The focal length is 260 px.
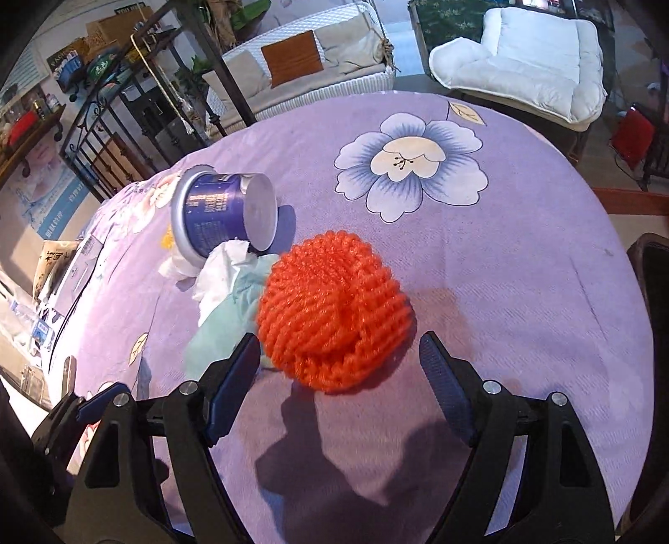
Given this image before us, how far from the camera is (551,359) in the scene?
8.8 centimetres

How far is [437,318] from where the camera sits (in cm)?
13.1

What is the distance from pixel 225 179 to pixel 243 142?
0.208 metres

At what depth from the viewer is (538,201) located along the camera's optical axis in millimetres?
139

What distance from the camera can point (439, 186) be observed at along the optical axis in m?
0.178

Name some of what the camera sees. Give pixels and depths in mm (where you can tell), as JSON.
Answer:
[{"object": "purple flowered tablecloth", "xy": [523, 260], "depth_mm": 125}, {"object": "phone", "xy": [67, 368]}, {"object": "orange foam fruit net", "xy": [335, 310]}]

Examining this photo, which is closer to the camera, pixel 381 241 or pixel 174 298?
pixel 381 241

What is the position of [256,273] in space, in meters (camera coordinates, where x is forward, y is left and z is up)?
(0.160, 0.053, -0.001)

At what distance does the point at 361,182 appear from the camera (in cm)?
20.9

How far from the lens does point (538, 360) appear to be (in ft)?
0.300

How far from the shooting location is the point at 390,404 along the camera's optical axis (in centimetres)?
11.0

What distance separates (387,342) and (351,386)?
3.2 centimetres

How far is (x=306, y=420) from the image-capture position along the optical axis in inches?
4.64

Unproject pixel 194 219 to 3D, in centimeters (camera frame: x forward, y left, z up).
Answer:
(16.8, 10.8, 3.8)

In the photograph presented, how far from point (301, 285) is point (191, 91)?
2.492 m

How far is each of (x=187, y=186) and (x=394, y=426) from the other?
0.691ft

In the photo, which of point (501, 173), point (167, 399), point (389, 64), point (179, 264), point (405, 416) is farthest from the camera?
point (389, 64)

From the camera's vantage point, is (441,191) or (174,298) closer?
(441,191)
